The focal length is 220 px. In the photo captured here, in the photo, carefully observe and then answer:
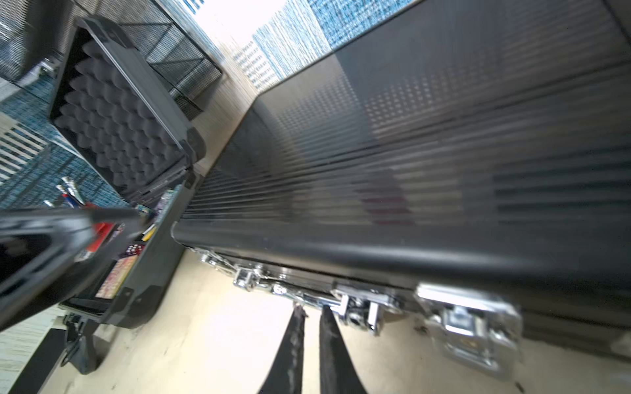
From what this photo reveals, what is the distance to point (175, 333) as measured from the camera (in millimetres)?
243

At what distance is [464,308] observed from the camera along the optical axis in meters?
0.078

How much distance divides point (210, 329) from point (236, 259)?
95 millimetres

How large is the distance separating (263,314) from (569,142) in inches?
7.95

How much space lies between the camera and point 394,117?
12.4cm

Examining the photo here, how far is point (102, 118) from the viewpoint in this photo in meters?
0.414

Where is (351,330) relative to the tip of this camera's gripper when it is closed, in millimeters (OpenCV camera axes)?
(24, 28, 44)

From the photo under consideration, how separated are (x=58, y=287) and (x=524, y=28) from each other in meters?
0.323

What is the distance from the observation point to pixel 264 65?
482mm

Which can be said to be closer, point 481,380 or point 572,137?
point 572,137

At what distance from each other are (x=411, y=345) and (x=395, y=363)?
0.041ft

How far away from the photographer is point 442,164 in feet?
0.302

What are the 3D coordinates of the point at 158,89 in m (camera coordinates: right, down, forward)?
(-0.240, -0.155, 0.345)

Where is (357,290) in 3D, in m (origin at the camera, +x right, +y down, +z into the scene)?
(0.024, 0.046, 0.115)

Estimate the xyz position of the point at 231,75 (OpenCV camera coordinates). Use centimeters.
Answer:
(-18.7, -26.3, 51.5)

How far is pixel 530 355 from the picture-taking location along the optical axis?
9.4 centimetres

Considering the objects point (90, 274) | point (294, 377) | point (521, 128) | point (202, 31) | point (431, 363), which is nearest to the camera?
point (294, 377)

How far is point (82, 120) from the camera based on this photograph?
44.0cm

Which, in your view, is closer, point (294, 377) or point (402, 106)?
point (294, 377)

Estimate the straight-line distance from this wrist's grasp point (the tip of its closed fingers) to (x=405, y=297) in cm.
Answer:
4.4

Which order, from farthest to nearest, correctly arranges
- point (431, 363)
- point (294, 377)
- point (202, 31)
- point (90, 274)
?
point (202, 31) > point (90, 274) > point (431, 363) > point (294, 377)

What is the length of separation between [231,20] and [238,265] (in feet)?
1.501

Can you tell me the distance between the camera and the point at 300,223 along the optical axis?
121 millimetres

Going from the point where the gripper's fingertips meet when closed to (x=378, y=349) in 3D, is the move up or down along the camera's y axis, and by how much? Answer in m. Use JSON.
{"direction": "down", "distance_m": 0.031}

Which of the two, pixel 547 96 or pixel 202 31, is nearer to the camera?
pixel 547 96

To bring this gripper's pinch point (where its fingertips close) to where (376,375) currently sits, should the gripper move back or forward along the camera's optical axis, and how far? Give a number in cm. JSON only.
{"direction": "forward", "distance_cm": 2.5}

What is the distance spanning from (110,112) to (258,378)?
48.3 centimetres
